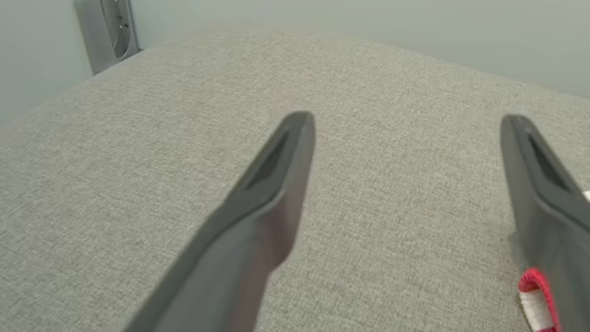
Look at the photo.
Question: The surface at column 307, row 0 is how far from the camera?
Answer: 0.772 m or so.

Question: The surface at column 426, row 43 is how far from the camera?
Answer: 0.715 m or so.

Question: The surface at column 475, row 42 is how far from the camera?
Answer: 0.677 m or so.

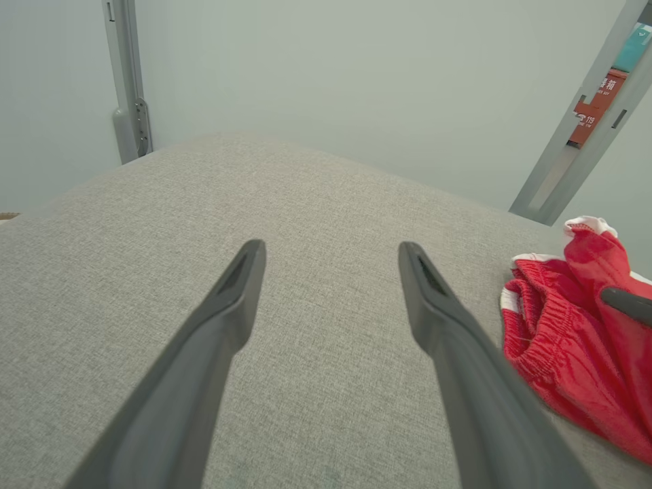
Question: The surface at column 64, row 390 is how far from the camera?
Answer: 0.185 m or so.

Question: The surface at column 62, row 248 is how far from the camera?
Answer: 0.260 m or so.

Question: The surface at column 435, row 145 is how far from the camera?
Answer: 0.705 m or so.

